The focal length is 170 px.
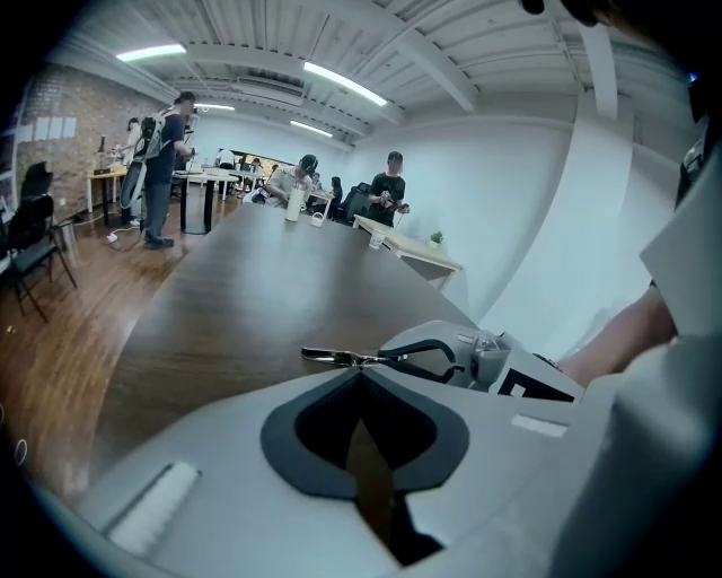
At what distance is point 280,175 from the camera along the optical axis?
153.8 centimetres

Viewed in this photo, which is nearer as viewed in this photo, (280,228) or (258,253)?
(258,253)

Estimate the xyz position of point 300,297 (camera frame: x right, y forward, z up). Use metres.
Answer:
(-0.118, 0.322, -0.023)

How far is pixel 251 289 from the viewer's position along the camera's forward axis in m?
0.283

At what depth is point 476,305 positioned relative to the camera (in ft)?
5.181

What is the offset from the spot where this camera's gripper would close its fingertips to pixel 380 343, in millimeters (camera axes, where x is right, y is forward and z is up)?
(29, 188, -53)

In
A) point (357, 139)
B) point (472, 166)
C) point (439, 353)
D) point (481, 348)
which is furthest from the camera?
point (357, 139)

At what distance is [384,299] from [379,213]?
6.446ft

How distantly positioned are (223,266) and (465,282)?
2028 mm

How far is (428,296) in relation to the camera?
0.576m

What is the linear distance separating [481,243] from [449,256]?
16.22 inches

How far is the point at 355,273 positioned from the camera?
50.9cm

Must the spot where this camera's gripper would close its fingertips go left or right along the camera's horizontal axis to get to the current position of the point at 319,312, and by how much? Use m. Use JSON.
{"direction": "left", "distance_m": 0.084}

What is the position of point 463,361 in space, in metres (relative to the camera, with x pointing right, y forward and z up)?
(0.100, 0.143, -0.075)

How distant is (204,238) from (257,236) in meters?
0.159

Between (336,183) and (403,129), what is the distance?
188.4 cm

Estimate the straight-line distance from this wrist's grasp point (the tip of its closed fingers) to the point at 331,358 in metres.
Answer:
0.134

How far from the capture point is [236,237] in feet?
1.382

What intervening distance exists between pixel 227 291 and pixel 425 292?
0.582 meters

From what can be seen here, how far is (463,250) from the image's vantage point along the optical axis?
1760mm

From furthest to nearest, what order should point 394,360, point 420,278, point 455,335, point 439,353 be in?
point 420,278 → point 439,353 → point 394,360 → point 455,335

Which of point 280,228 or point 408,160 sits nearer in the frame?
point 280,228

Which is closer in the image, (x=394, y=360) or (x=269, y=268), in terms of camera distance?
(x=394, y=360)

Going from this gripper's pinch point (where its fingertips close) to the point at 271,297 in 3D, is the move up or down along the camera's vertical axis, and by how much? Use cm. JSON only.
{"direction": "up", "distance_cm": 3.2}

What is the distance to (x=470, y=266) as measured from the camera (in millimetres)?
1670

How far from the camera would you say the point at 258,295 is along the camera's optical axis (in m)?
0.280

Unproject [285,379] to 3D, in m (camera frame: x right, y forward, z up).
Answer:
(-0.091, 0.182, -0.115)
